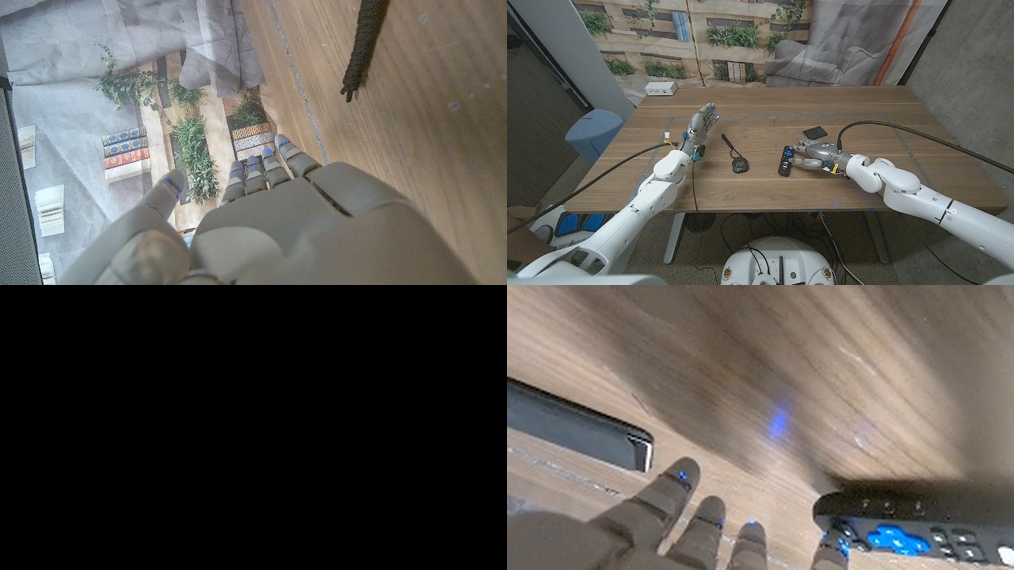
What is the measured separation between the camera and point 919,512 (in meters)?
0.175

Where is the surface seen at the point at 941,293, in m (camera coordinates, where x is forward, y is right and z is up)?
(0.096, 0.040, 0.027)

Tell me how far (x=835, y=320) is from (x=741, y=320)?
27mm

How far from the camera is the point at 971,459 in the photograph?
150 mm

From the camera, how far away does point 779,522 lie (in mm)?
305

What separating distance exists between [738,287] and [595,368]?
3.43 inches

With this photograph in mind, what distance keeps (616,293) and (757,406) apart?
0.059 m

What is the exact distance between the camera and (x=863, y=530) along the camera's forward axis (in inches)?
7.72

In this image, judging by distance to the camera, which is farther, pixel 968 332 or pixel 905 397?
pixel 905 397

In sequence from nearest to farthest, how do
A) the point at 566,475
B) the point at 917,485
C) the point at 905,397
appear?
the point at 905,397
the point at 917,485
the point at 566,475

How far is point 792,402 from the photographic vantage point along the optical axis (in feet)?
0.508

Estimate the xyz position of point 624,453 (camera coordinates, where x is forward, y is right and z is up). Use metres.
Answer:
(0.242, -0.072, -0.014)

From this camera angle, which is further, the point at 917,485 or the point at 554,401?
the point at 554,401

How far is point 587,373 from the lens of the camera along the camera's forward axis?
18.5cm

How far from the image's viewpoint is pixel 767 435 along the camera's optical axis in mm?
186

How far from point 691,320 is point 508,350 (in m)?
0.099

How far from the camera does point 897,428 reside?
148mm

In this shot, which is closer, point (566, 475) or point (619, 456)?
point (619, 456)

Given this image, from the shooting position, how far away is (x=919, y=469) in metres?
0.169

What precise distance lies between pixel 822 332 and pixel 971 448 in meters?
0.068

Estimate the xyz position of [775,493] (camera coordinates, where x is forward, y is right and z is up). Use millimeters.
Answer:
(250, 9, -36)

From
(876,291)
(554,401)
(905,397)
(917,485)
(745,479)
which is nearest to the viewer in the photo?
(876,291)
